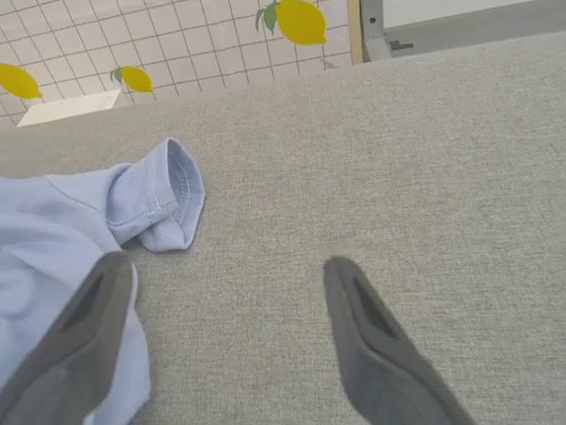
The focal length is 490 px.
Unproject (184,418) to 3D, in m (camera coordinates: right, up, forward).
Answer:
(-0.043, -0.091, 0.208)

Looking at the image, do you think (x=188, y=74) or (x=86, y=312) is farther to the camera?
(x=188, y=74)

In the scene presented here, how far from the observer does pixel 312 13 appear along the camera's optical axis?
0.854m

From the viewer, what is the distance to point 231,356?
226 millimetres

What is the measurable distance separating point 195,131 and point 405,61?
17.8 cm

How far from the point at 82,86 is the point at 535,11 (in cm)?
91.0

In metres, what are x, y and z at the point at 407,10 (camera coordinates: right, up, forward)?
(0.247, 0.404, 1.023)

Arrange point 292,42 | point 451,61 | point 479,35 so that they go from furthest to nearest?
point 479,35, point 292,42, point 451,61

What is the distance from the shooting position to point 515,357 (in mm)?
211

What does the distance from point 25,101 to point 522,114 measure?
966mm

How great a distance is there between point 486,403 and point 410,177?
13.4 cm

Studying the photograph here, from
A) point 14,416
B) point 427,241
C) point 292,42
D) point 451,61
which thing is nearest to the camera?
point 14,416

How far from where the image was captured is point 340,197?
0.951ft

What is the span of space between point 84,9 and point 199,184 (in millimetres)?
708

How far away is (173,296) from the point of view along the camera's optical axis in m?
0.255

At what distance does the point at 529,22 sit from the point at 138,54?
769mm

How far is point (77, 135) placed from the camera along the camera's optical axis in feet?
1.342

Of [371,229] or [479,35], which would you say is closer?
[371,229]

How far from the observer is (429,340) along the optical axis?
220 millimetres

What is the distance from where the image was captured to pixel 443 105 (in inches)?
13.62

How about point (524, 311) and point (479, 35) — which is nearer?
point (524, 311)

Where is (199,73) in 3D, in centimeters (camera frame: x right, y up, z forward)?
(-16.0, 26.8, 93.2)

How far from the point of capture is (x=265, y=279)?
0.254m
